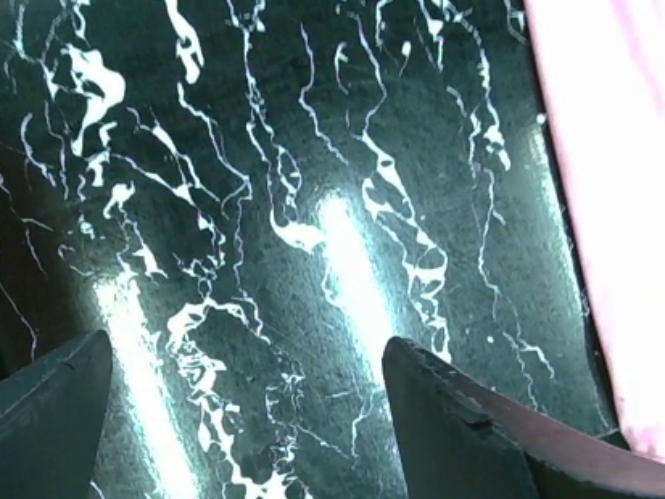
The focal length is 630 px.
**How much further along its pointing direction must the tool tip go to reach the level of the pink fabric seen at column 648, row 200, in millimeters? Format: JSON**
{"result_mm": 188}

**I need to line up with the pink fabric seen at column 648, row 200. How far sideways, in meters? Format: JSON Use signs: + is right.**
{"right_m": 0.232}

